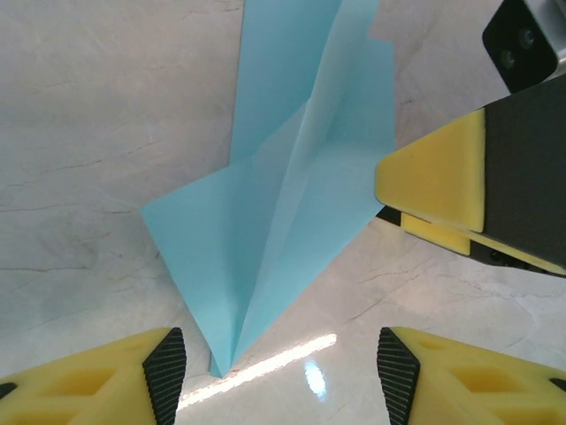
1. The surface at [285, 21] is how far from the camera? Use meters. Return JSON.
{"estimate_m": 0.192}
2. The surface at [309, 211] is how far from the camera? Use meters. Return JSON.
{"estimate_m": 0.193}
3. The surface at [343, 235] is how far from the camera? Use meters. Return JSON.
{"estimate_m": 0.199}
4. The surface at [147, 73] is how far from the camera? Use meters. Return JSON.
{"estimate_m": 0.158}
